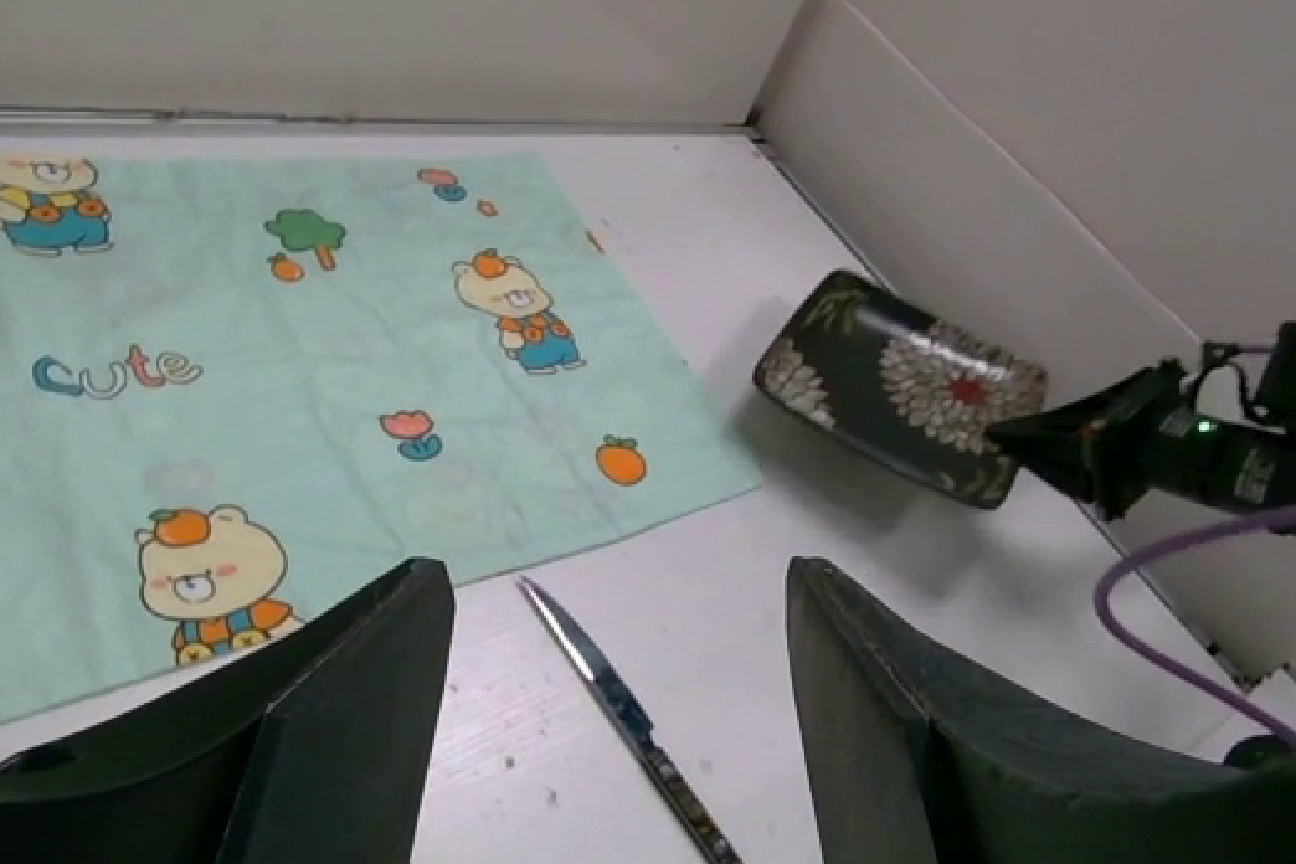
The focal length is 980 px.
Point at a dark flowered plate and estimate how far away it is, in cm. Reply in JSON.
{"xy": [872, 368], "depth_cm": 69.6}
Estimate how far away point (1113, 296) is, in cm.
82.6
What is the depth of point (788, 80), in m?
1.042
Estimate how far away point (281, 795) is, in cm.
8.3
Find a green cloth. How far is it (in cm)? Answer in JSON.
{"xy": [11, 597], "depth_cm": 42.6}
